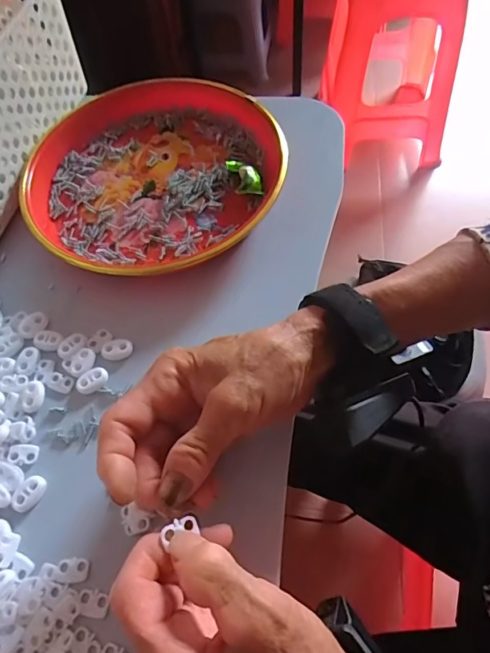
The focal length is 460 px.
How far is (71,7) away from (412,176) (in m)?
1.49

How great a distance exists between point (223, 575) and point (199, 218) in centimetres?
27.6

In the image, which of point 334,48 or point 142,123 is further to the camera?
point 334,48

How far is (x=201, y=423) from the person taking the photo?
22.5cm

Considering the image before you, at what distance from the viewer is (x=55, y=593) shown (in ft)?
0.83

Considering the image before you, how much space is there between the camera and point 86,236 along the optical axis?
0.38 meters

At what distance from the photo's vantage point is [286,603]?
0.619 feet

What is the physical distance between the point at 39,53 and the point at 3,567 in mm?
397

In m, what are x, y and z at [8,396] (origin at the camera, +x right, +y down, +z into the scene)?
(-0.163, 0.049, 0.315)

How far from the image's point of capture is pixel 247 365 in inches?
9.11

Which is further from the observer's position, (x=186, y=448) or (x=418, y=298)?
(x=418, y=298)

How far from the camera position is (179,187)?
397 millimetres

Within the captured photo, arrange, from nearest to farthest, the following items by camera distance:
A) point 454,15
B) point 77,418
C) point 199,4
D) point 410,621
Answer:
point 77,418
point 410,621
point 454,15
point 199,4

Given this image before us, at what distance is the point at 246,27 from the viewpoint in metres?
1.67

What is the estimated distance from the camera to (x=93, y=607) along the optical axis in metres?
0.25

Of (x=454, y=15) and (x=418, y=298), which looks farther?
(x=454, y=15)

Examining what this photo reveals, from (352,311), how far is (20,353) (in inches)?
9.32

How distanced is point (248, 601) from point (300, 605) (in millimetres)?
28

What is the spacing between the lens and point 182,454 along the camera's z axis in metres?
0.22

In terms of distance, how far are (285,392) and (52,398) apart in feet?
0.58

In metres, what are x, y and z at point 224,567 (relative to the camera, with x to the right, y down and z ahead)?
(-0.008, 0.100, 0.189)

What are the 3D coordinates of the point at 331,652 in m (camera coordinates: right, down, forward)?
(0.036, 0.134, 0.187)

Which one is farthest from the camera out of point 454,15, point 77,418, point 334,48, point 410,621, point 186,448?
point 334,48
